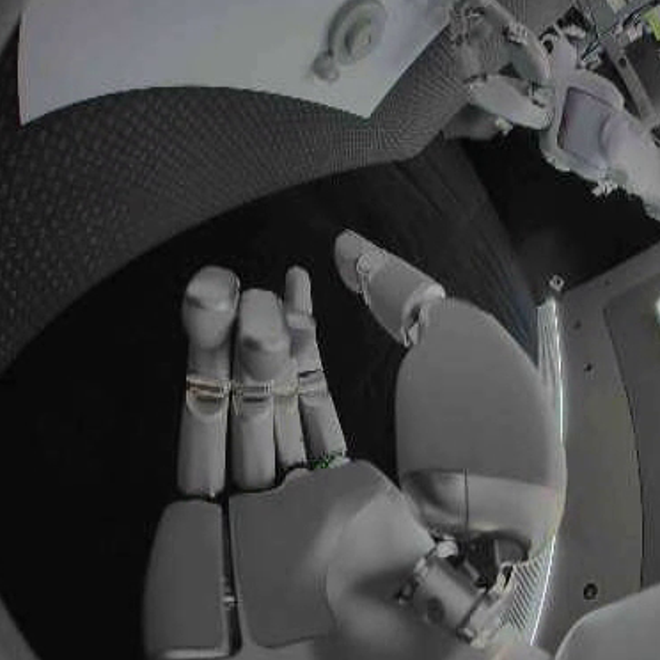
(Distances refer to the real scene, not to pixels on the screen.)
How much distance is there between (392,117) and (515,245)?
2463mm

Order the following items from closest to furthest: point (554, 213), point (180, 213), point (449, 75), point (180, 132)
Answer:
point (180, 132)
point (180, 213)
point (449, 75)
point (554, 213)

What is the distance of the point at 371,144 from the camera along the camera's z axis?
0.416 metres

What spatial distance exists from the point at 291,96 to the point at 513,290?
2361 millimetres

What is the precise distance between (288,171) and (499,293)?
190.9 cm

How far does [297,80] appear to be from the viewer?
0.589 feet

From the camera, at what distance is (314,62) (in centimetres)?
16.9

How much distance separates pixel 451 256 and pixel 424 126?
967mm

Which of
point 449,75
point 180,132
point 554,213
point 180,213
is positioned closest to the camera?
point 180,132

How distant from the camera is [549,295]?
6.343 ft

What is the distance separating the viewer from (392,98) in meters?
0.308

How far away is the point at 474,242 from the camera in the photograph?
1.519 meters

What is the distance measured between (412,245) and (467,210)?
33.12 inches

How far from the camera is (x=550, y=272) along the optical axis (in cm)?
181.3

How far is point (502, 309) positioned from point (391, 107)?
70.85 inches

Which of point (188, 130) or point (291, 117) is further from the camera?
point (291, 117)

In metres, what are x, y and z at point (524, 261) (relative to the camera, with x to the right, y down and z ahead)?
(2.053, -0.584, 1.978)

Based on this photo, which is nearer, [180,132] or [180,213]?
[180,132]

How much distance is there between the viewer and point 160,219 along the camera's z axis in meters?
0.206

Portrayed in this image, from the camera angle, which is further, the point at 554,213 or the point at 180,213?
the point at 554,213

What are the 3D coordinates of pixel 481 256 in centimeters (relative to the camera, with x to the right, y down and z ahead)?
(113.7, -44.7, 154.2)

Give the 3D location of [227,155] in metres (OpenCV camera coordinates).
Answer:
(-0.108, -0.143, 0.211)

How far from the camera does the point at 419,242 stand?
1.183 metres
